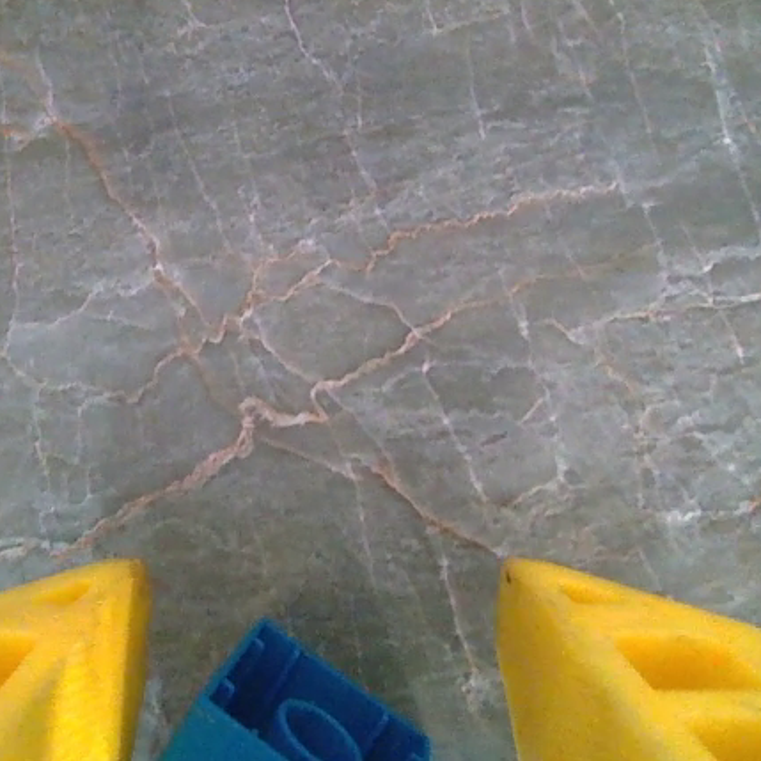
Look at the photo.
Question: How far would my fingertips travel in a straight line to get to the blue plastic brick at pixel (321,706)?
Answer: Distance is 1.6 centimeters.

